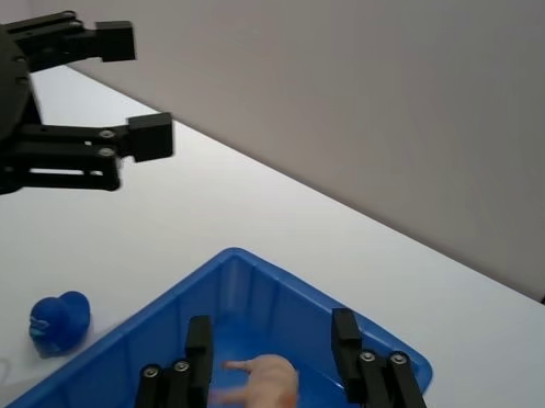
The distance from the camera to pixel <337, 116> is fifty-three centimetres.
From the look of it, pixel <387, 341> is thirty centimetres from the camera.
Pixel <81, 41> lies at roughly twenty-two centimetres from the camera.
In camera coordinates, pixel <214, 174> has a depth of fifty-seven centimetres.
Measured from the camera, the farther of pixel <40, 385> and pixel <451, 348> is pixel <451, 348>.
